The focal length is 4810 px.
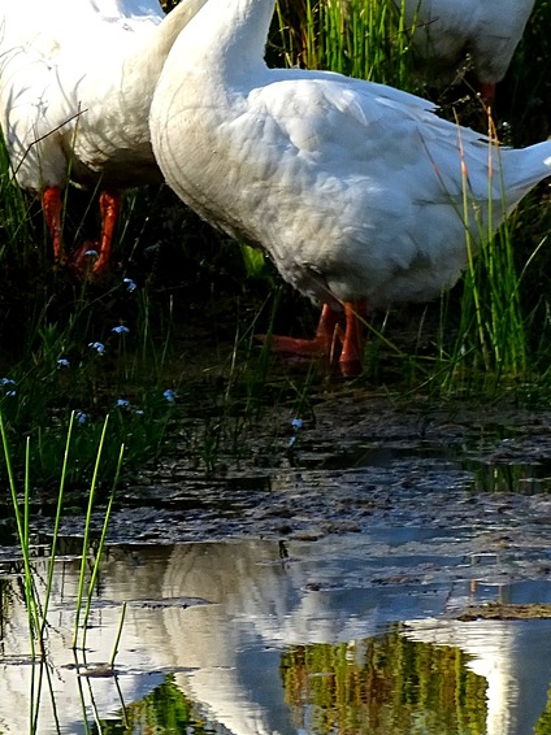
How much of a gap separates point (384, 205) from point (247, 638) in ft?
14.0

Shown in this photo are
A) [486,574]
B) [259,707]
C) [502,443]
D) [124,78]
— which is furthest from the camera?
[124,78]

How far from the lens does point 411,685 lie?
741 cm

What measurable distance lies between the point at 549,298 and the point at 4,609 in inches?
192

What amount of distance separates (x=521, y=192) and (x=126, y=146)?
1257 mm

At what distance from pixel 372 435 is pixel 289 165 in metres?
1.20

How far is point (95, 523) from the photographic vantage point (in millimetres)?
9684

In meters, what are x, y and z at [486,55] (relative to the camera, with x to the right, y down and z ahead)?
(0.65, -0.96, 14.75)

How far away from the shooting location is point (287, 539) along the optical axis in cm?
934

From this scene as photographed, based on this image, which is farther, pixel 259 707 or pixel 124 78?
pixel 124 78

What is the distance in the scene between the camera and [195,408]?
1169cm

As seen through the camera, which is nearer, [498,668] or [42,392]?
[498,668]

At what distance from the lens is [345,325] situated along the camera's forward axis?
1286cm

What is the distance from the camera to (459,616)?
8159 millimetres

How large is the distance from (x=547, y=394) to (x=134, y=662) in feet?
12.7

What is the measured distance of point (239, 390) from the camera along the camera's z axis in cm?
1208

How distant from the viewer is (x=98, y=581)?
29.0 feet

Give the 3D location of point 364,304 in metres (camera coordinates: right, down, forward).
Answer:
(0.23, -0.17, 12.68)

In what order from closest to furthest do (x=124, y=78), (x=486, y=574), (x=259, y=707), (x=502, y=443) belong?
(x=259, y=707), (x=486, y=574), (x=502, y=443), (x=124, y=78)

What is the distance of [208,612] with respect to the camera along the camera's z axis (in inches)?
328

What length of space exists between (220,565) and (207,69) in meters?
3.38

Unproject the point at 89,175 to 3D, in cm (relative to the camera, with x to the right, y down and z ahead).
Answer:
(-54, -55, 1388)

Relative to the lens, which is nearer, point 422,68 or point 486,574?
point 486,574
